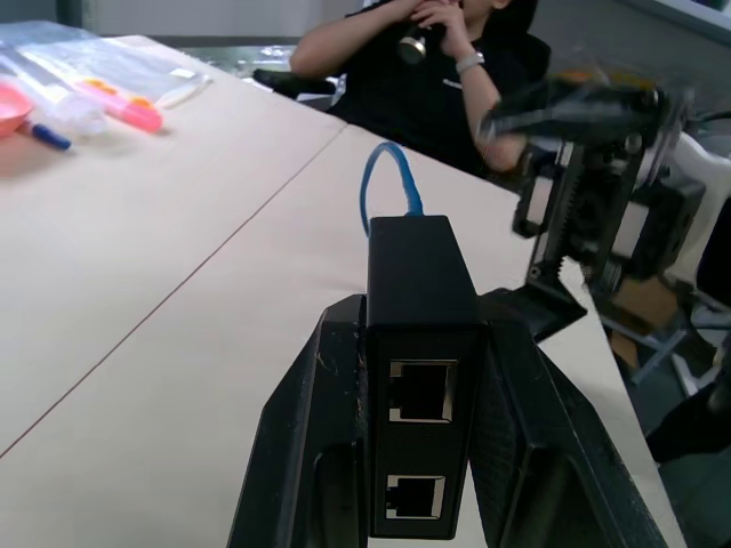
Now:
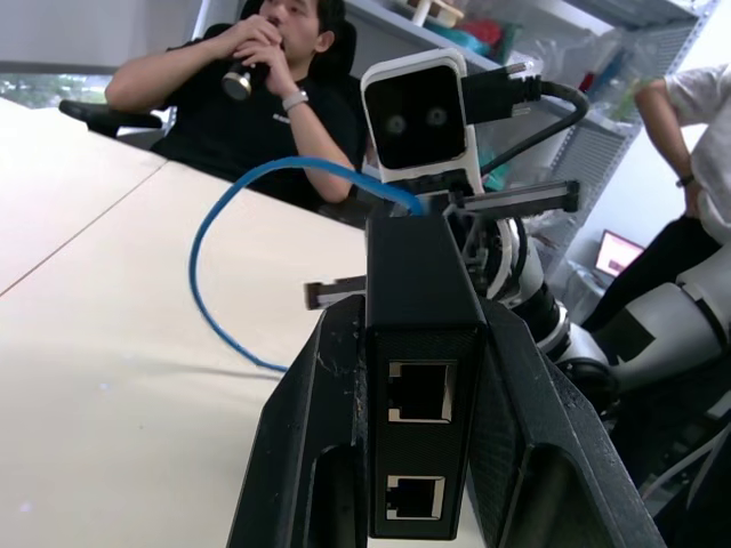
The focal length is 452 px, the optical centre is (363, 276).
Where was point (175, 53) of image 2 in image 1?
[354, 18]
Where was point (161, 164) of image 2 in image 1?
[342, 128]
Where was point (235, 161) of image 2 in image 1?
[403, 127]
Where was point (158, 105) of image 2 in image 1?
[334, 72]
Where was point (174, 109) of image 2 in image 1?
[344, 76]
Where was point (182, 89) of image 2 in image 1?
[358, 54]
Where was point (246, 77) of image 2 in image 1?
[421, 40]
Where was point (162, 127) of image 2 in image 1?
[334, 94]
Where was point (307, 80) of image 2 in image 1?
[482, 40]
